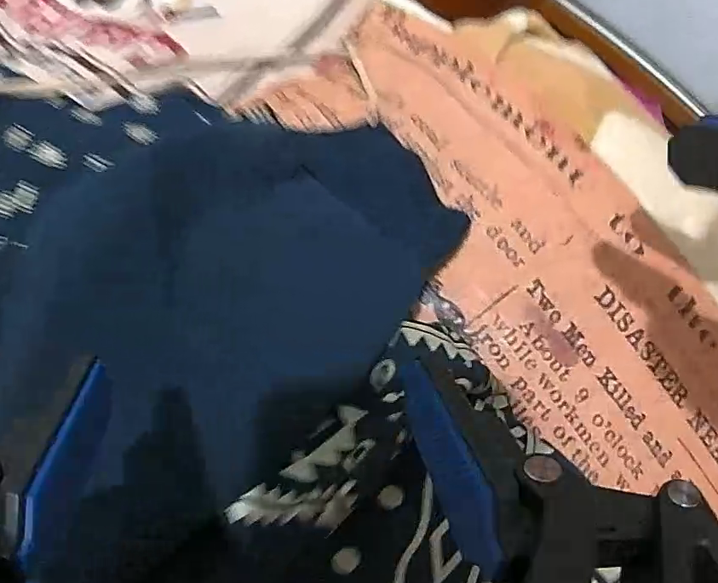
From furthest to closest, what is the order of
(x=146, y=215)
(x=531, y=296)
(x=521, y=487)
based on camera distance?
(x=531, y=296)
(x=146, y=215)
(x=521, y=487)

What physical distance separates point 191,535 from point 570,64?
0.985ft

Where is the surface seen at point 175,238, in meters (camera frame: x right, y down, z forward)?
(-0.066, -0.019, 0.179)

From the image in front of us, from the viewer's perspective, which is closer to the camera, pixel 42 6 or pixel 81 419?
pixel 81 419

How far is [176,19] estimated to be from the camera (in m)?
0.291

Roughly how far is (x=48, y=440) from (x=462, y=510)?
0.240 ft

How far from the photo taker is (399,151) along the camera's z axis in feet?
0.738

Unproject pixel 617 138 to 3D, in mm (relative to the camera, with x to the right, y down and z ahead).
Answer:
(135, -72, 235)

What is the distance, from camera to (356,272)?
188mm

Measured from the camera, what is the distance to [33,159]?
18.2 cm

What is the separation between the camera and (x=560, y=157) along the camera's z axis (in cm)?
23.0

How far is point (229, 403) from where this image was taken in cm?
16.2

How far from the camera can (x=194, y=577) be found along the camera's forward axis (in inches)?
5.48

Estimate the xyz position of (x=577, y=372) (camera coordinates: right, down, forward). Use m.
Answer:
(0.091, 0.035, 0.203)

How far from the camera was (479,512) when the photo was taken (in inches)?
3.14

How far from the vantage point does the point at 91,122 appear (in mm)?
193

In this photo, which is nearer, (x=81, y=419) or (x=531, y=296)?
(x=81, y=419)

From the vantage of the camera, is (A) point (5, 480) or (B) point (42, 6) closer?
(A) point (5, 480)

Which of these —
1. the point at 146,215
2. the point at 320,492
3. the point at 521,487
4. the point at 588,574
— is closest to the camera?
the point at 588,574

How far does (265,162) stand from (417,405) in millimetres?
128

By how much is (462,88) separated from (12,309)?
8.94 inches

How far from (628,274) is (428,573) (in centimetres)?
14.8

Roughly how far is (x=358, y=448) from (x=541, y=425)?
8.2cm
